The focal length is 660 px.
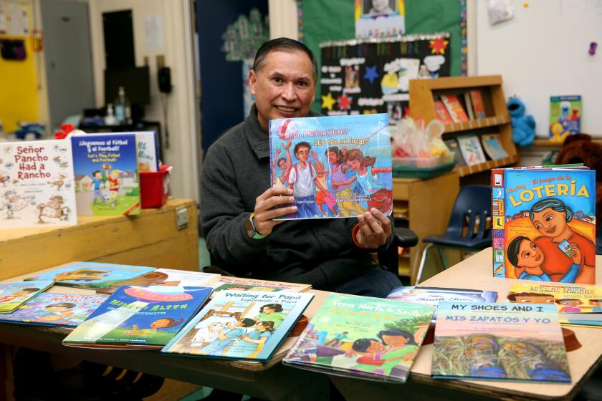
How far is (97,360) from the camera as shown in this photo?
5.79 ft

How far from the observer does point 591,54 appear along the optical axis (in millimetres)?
4293

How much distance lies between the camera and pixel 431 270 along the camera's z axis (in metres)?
4.03

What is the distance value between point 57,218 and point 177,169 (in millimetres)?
4346

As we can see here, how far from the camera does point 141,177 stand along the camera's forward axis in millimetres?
2641

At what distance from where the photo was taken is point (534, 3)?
4.44 meters

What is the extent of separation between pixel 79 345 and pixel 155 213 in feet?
4.13

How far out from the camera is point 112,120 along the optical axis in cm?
641

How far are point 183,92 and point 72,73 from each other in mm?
1349

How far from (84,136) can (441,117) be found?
240 centimetres

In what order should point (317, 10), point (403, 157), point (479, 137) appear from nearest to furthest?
point (403, 157) → point (479, 137) → point (317, 10)

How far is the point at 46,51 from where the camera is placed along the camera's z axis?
6.64m

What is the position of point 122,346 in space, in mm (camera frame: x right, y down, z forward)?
(-393, 322, 1444)

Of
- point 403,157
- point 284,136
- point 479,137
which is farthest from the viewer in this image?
point 479,137

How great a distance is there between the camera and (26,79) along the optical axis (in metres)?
6.64

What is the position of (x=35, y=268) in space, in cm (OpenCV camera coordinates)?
(-91, 23, 225)

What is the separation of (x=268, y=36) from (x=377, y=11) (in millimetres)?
1867

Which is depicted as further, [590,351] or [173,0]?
[173,0]

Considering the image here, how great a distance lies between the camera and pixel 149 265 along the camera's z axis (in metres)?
2.71

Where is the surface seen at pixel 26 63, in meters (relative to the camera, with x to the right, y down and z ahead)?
(-2.78, -1.39, 6.63)

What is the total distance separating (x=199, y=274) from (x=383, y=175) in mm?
637

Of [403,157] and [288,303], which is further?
[403,157]
